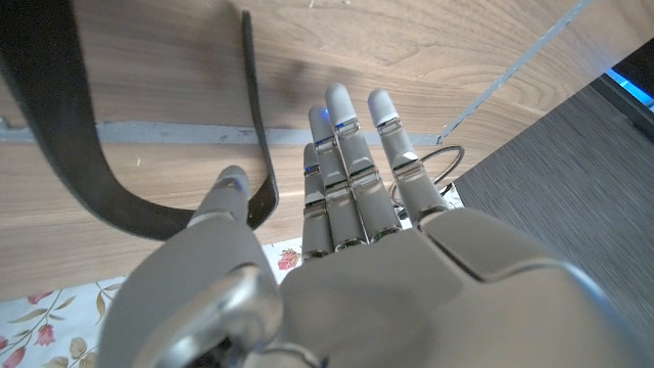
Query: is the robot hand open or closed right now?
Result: The hand is open, with its fingers extended.
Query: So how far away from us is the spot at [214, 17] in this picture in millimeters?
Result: 113
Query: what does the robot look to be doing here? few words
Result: reaching for a dark strap
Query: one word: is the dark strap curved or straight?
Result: curved
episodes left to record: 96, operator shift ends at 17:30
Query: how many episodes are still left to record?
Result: 96 episodes
